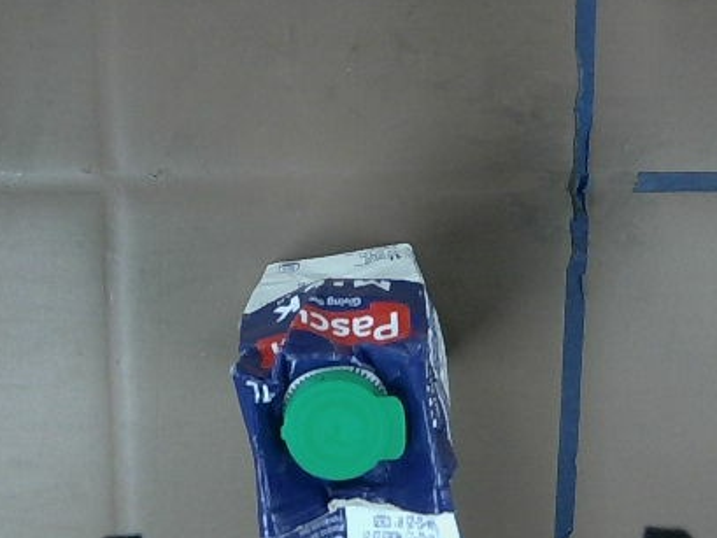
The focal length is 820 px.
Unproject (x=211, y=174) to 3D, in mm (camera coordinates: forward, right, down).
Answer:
(411, -75, -48)

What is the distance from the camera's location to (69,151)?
408mm

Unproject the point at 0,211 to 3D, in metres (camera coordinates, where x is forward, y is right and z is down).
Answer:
(0.412, -0.183, -0.030)

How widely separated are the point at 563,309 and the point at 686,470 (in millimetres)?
111

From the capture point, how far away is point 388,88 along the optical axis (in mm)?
407

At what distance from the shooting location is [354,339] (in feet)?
0.842

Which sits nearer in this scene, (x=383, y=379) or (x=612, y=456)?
(x=383, y=379)

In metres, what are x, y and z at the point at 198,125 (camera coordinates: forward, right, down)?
(0.407, -0.080, -0.072)

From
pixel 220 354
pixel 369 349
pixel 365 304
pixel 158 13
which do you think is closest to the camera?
pixel 369 349

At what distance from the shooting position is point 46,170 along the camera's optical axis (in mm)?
409

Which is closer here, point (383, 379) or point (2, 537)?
point (383, 379)

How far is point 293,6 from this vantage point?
1.309 feet

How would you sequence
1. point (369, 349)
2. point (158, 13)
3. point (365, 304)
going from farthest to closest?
point (158, 13) > point (365, 304) > point (369, 349)

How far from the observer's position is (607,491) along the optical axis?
0.442m

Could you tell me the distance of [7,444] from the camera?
43.1cm

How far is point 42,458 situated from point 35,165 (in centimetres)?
15.6

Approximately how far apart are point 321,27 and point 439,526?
258 mm

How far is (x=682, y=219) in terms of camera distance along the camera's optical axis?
0.420 metres

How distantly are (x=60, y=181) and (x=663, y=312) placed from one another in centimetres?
31.7

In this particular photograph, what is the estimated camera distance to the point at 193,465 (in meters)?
0.436

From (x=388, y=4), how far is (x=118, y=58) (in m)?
0.137

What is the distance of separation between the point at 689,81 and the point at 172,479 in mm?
336
